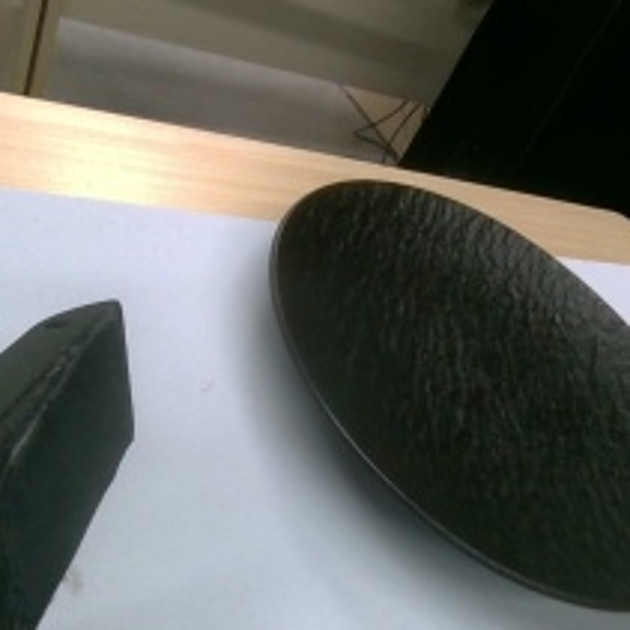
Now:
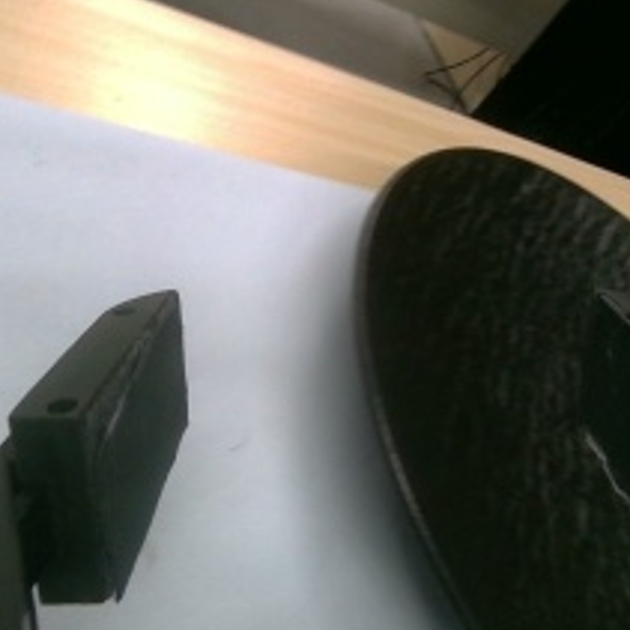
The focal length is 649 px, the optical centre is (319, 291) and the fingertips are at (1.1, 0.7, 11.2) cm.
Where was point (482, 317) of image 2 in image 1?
[374, 296]
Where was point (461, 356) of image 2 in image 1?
[358, 321]
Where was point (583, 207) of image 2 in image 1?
[451, 212]
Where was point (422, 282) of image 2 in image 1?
[323, 274]
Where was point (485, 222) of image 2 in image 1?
[370, 231]
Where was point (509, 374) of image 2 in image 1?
[398, 331]
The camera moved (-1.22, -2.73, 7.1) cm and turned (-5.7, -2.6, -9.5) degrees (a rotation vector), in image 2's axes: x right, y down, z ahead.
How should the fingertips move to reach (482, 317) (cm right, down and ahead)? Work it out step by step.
Match in image 1: (374, 296)
Lens distortion: small
With the camera's turn undone = (374, 296) rotated by (5.7, 2.6, 9.5) degrees = (408, 243)
Disparity in x = 408 − 482 = -74 px
Pixels from centre = 408 − 319 = 89 px
Depth = (focal length × move right − pixels from centre × move ahead) ÷ disparity = (649 × (-1.22) − 89 × 7.1) ÷ (-74) = (-791.78 − 631.9) ÷ (-74) = -1423.68 ÷ (-74) = 19.2 cm
Right of the camera = (x − centre x) × depth ÷ focal length = (482 − 319) × 19.2 ÷ 649 = 4.8 cm
Down from the camera = (y − centre y) × depth ÷ focal length = (317 − 291) × 19.2 ÷ 649 = 0.8 cm
From the fingertips = (right, down, depth) − fingertips = (4.8, 0.8, 19.2) − (1.1, 0.7, 11.2) = (3.7, 0.1, 8.0) cm
Would the fingertips close on that exact spot? no
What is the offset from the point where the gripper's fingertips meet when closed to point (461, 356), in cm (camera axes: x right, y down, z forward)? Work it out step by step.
Match in image 1: (358, 321)
Lens distortion: small
With the camera's turn undone = (358, 321) rotated by (5.7, 2.6, 9.5) degrees = (387, 265)
Disparity in y = 265 − 356 = -91 px
Pixels from centre = 265 − 291 = -26 px
Depth = (focal length × move down − pixels from centre × move ahead) ÷ disparity = (649 × (-2.73) − (-26) × 7.1) ÷ (-91) = (-1771.77 − (-184.6)) ÷ (-91) = -1587.17 ÷ (-91) = 17.4 cm
Right of the camera = (x − centre x) × depth ÷ focal length = (461 − 319) × 17.4 ÷ 649 = 3.8 cm
Down from the camera = (y − centre y) × depth ÷ focal length = (356 − 291) × 17.4 ÷ 649 = 1.7 cm
From the fingertips = (right, down, depth) − fingertips = (3.8, 1.7, 17.4) − (1.1, 0.7, 11.2) = (2.7, 1.0, 6.2) cm
Would the fingertips close on that exact spot? no
